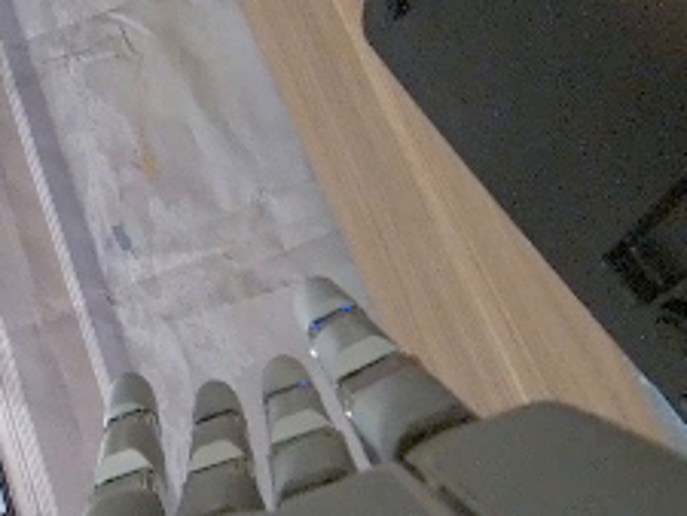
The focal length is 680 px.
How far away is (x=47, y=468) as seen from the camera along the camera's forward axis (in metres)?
0.45

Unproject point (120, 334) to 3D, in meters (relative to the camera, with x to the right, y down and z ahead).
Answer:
(-0.163, 0.050, 0.487)

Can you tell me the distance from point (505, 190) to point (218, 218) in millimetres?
340

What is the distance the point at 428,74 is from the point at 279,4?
299mm

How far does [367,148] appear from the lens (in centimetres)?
43.5

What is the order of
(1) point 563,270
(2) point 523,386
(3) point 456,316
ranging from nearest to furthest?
1. (1) point 563,270
2. (2) point 523,386
3. (3) point 456,316

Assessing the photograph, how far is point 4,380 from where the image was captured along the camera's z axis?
1.508ft

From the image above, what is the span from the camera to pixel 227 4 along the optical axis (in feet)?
1.91

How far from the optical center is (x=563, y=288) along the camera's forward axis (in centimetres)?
30.4

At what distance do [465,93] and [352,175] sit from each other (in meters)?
0.27

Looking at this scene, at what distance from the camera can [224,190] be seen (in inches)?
21.20

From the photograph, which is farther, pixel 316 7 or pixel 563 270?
pixel 316 7

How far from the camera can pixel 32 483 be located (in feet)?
1.45

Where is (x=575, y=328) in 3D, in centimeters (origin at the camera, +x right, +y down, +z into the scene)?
(8.1, 2.7, 30.3)

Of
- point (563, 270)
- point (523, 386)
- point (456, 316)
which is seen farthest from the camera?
point (456, 316)

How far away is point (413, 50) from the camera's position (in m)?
0.22

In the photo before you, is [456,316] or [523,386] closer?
[523,386]

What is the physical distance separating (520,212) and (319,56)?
0.883 feet

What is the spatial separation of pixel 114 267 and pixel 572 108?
386mm

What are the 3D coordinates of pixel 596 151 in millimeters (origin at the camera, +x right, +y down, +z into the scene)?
(52, -20, 185)

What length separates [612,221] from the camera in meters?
0.19

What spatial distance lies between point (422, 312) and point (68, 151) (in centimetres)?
29.2

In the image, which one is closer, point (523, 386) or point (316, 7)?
point (523, 386)
